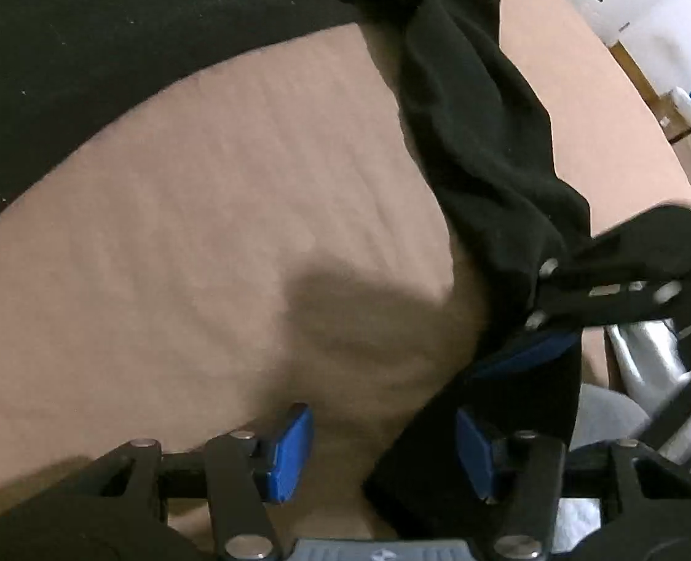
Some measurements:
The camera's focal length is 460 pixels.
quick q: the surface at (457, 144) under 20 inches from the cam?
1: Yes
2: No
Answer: 1
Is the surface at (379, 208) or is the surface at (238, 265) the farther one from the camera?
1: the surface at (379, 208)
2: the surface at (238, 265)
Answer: 1
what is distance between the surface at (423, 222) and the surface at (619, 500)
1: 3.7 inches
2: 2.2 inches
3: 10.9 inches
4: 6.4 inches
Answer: 4
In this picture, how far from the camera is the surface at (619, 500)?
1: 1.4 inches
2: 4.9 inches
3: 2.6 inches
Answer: 3
